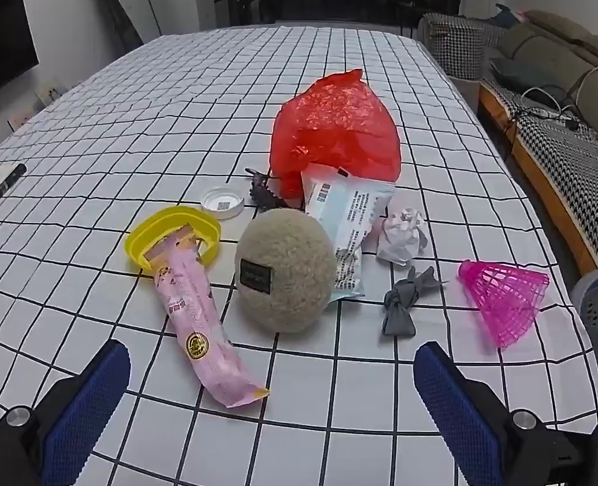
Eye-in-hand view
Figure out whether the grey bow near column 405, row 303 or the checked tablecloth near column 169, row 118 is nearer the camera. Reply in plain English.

The grey bow.

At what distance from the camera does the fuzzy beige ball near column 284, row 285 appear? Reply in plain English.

Approximately 7.8 inches.

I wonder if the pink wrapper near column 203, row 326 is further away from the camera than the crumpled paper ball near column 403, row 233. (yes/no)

no

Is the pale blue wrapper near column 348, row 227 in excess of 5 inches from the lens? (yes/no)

yes

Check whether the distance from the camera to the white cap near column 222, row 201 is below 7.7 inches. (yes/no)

no

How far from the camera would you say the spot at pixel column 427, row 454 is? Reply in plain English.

Somewhere near 6.6 inches.

